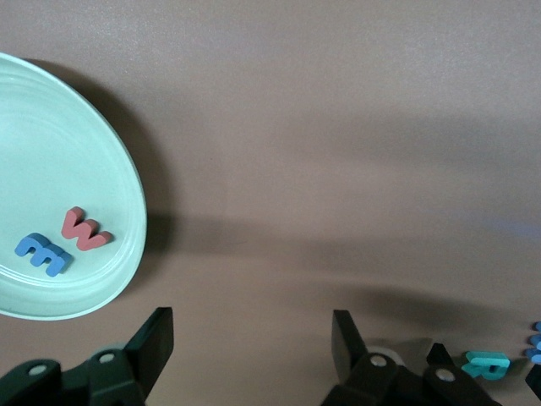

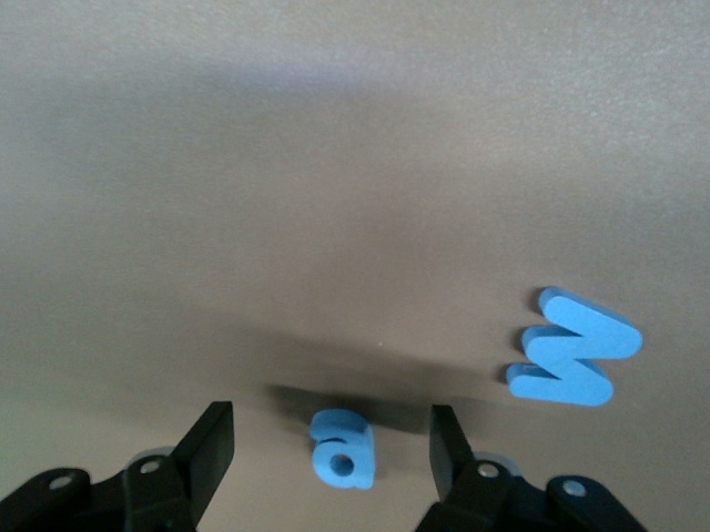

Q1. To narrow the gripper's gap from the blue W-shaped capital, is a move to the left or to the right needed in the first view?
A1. left

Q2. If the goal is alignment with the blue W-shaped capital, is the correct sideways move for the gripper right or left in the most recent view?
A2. right

